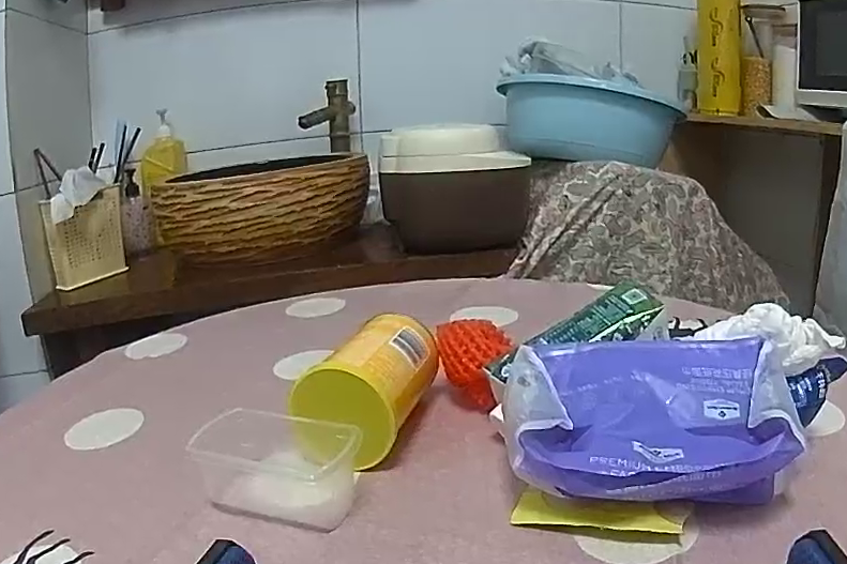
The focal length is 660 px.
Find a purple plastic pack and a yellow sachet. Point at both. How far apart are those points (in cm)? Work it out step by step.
Purple plastic pack: pixel (654, 435), depth ≈ 33.5 cm
Yellow sachet: pixel (595, 517), depth ≈ 33.3 cm
Difference in the image plane ≈ 5.3 cm
Depth difference = 33.5 - 33.3 = 0.2 cm
Distance = √(difference in the image plane² + depth difference²) = √(5.3² + 0.2²) = 5.3 cm
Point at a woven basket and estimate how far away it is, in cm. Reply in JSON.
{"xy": [263, 204], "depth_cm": 89.3}
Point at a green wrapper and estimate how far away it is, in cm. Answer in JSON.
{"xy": [606, 317], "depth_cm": 42.7}
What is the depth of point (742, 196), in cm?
149.3
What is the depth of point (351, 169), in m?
0.98
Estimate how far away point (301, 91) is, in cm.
122.7
